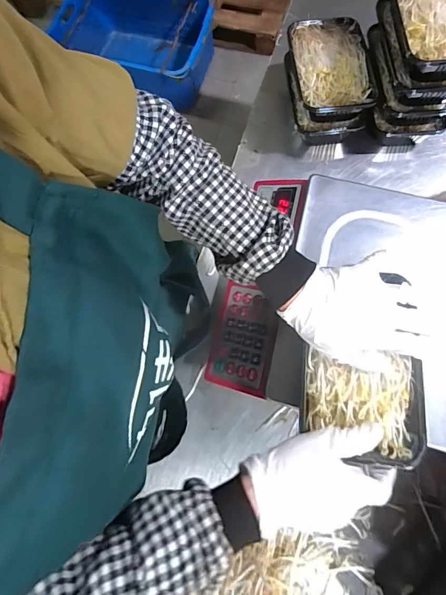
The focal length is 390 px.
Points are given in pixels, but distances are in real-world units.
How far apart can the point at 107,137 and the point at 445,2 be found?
0.456 meters

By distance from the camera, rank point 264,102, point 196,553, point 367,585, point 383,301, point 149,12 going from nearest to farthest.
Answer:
point 196,553, point 383,301, point 367,585, point 264,102, point 149,12

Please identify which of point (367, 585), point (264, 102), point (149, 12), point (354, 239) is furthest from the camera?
point (149, 12)

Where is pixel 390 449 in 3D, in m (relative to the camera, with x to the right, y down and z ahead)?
(0.167, 0.135, 0.431)

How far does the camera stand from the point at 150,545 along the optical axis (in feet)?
1.182

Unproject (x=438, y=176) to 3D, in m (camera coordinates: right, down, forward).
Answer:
(0.373, -0.207, 0.617)

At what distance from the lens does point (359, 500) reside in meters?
0.415

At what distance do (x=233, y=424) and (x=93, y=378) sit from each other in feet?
1.202

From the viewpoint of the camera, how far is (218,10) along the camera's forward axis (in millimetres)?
1357

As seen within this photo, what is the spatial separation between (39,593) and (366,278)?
35.4 cm

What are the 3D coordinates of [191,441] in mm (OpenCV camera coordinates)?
(-36, 172, 609)

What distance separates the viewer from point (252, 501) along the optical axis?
1.235 ft

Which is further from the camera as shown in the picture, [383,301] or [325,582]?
[325,582]

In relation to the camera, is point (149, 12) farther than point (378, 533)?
Yes

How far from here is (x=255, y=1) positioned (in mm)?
1368

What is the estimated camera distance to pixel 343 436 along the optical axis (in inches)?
16.09

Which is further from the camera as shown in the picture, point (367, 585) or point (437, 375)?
point (367, 585)

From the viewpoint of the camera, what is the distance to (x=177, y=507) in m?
0.375

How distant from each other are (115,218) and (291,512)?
0.948 ft

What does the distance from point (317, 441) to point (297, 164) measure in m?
0.436

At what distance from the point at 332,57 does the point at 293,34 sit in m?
0.082

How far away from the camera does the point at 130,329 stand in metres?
0.304

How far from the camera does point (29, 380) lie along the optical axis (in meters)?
0.231
